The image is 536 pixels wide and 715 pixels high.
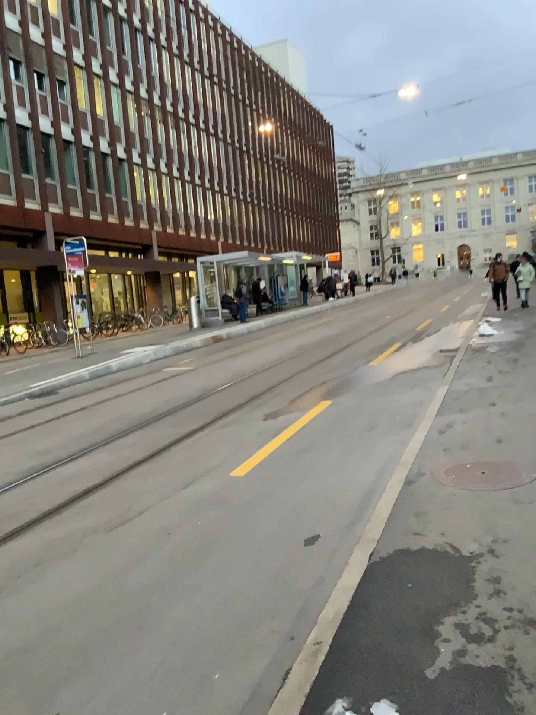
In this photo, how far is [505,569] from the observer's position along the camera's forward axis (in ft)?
9.86

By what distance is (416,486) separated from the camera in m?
4.36

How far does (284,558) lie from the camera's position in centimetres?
366

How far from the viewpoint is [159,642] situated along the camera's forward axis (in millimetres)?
2924

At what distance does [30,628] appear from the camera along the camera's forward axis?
10.4 ft

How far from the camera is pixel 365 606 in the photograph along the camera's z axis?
288 cm

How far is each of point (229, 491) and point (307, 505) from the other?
808 mm

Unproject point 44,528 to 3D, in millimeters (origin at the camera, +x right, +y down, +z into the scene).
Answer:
(-1689, 1355, 4527)

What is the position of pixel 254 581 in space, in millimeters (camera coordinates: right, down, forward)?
(-73, 1330, 3424)

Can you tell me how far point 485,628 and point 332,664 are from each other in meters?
0.68

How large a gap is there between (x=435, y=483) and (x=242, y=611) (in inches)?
74.5

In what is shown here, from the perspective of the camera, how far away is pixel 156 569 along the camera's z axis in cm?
371

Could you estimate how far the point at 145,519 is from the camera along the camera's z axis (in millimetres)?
4559

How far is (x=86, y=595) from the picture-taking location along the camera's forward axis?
348cm

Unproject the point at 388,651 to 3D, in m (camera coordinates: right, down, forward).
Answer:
(0.51, 1.25, 2.48)
